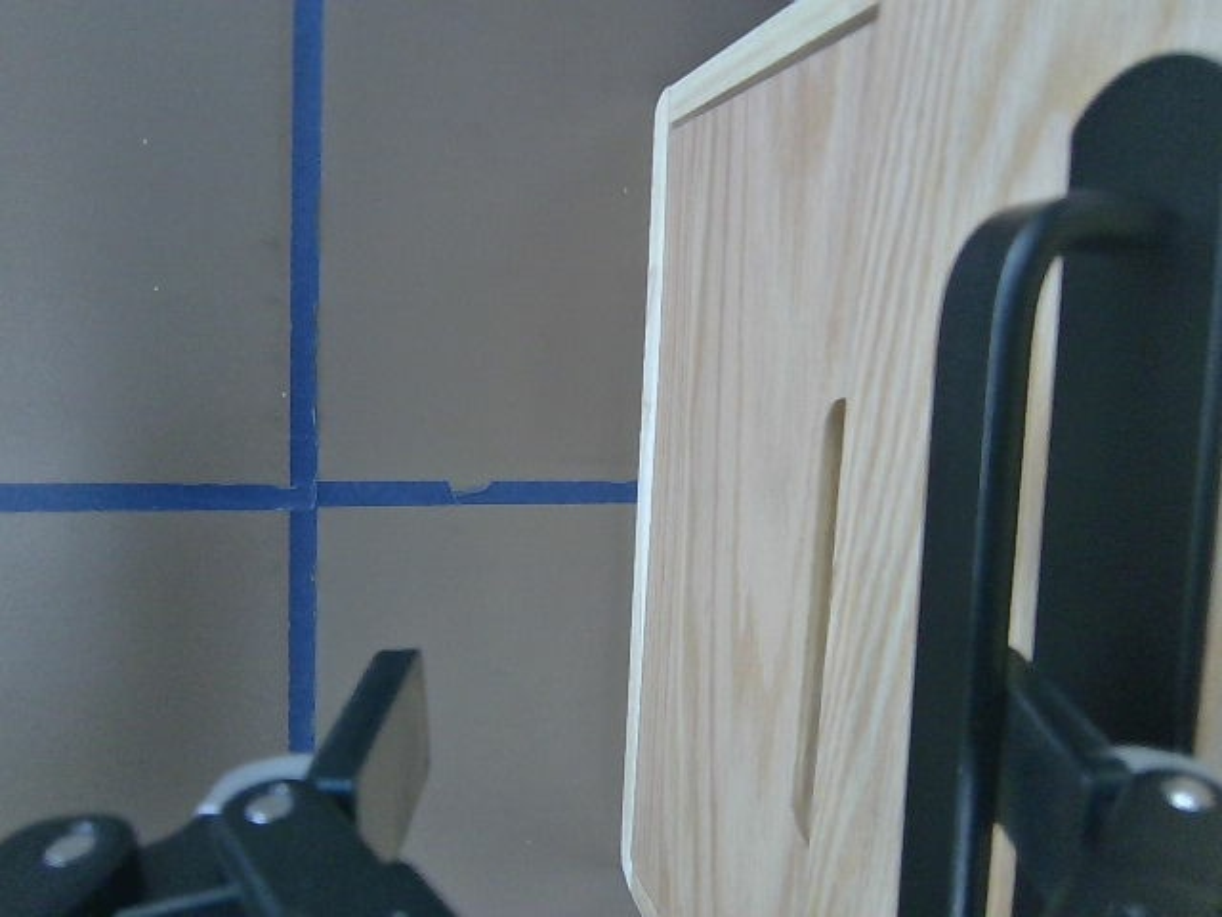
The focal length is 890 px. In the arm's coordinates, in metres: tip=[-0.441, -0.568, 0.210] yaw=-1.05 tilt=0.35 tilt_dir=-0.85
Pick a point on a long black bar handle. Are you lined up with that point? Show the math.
Long black bar handle: pixel (1007, 256)
Spot straight below the gripper: (490, 487)
Error right in the image ~ 0.036 m
Error up in the image ~ 0.071 m
Image right, in the arm's axes = (cos(yaw), sin(yaw)) = (cos(-1.05), sin(-1.05)) = (0.498, -0.867)
Image up, in the arm's axes = (-sin(yaw), cos(yaw)) = (0.867, 0.498)
Move = error right * image right + error up * image up = 0.036 * (0.498, -0.867) + 0.071 * (0.867, 0.498) = (0.079, 0.004) m
Target = tip + move = (-0.441, -0.568) + (0.079, 0.004) = (-0.362, -0.564) m
Distance to move = sqrt(0.079**2 + 0.004**2) = 0.079 m
Lined up (within 0.02 m)? 0.079 >= 0.02, so no
